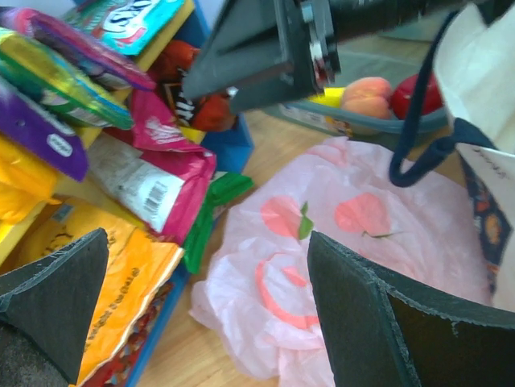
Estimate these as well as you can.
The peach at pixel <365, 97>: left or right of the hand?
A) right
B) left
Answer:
A
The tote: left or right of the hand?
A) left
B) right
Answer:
B
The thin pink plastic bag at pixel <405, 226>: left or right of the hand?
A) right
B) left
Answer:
A
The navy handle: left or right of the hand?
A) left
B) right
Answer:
B
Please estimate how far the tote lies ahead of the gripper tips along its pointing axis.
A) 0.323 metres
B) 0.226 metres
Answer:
B
